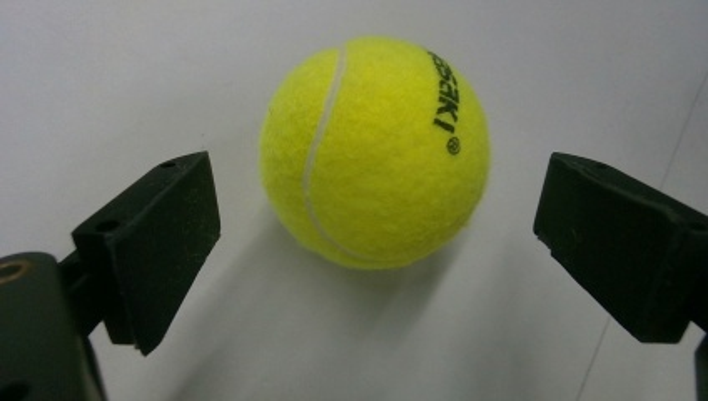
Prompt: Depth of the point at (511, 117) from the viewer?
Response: roughly 168 mm

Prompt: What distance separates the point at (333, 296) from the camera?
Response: roughly 118 mm

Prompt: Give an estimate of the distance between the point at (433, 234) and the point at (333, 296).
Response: roughly 47 mm

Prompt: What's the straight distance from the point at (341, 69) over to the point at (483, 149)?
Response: roughly 39 mm

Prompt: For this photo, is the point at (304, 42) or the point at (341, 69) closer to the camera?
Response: the point at (341, 69)

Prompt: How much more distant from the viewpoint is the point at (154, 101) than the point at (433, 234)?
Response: roughly 55 mm

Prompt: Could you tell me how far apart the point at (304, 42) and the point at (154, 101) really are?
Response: roughly 71 mm

